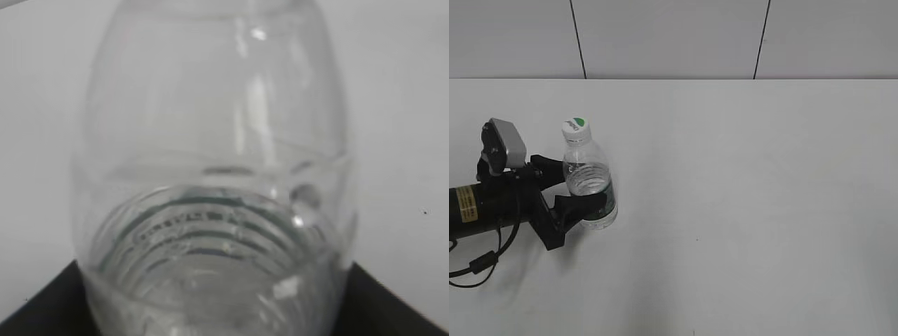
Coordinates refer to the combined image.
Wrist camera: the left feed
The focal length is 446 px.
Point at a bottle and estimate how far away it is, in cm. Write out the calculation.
Pixel: (216, 179)
Opposite edges: (72, 169), (351, 169)
Apparent span = 351 − 72 = 279 px
Physical span ≈ 15.9 cm
Depth = focal length × physical span ÷ apparent span = 446 × 15.9 ÷ 279 = 25.4 cm
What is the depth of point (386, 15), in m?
0.45
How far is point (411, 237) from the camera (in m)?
0.22
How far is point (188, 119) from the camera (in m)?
0.30
